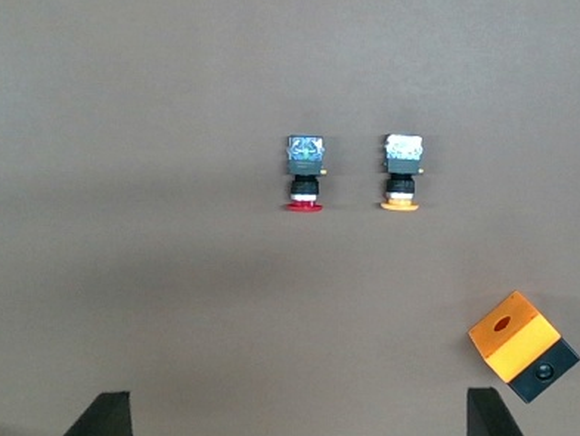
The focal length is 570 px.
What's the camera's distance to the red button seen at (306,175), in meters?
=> approximately 0.580 m
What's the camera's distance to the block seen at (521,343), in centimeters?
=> approximately 54.6 cm
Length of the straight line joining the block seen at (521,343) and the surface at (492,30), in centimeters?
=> approximately 31.5 cm
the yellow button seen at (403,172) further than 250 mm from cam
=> yes
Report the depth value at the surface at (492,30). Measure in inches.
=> approximately 22.0 in
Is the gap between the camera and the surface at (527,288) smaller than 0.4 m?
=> no
